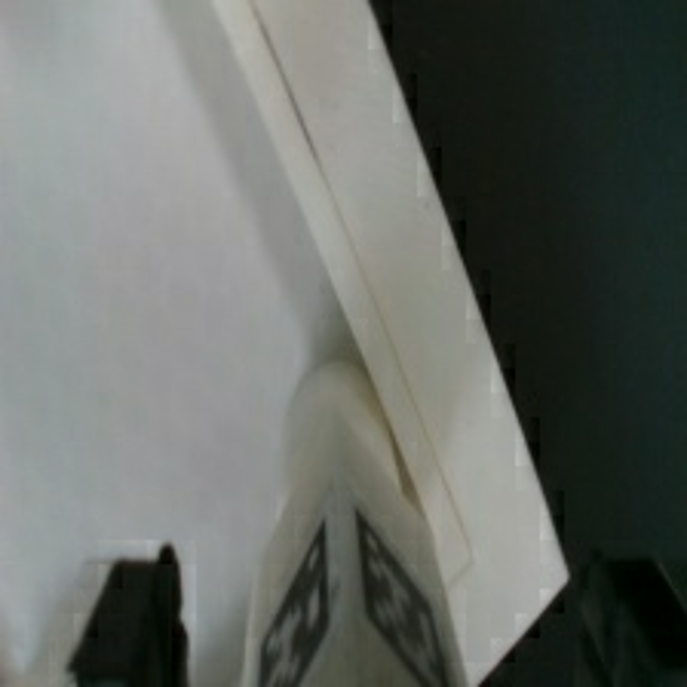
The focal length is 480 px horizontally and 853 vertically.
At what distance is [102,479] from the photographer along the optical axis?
14.9 cm

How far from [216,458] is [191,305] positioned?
2.8cm

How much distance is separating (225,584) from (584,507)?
120 millimetres

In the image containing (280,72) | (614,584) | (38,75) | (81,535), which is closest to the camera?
(614,584)

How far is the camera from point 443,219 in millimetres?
116

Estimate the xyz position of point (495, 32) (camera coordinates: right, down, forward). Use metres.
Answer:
(0.041, -0.048, 0.136)

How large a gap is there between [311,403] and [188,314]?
0.039 meters

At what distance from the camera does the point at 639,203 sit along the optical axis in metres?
0.147

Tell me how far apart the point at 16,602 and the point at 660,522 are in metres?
0.213

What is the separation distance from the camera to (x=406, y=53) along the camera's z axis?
136 mm

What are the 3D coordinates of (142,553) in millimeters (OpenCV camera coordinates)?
(-65, 38, 153)

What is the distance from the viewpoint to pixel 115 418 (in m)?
0.146

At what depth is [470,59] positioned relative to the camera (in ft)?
0.450

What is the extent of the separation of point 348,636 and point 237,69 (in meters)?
0.094

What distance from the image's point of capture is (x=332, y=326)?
14.5 centimetres

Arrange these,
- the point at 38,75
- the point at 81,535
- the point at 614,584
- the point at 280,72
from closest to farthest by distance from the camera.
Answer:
the point at 614,584, the point at 280,72, the point at 38,75, the point at 81,535

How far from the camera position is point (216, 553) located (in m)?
0.155

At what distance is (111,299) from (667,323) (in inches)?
6.69

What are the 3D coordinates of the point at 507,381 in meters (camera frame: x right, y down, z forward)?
(0.051, 0.008, 0.154)

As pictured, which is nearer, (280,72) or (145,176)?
(280,72)

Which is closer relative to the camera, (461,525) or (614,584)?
(614,584)

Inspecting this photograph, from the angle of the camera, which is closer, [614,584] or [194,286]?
[614,584]

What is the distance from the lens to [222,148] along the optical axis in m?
0.135
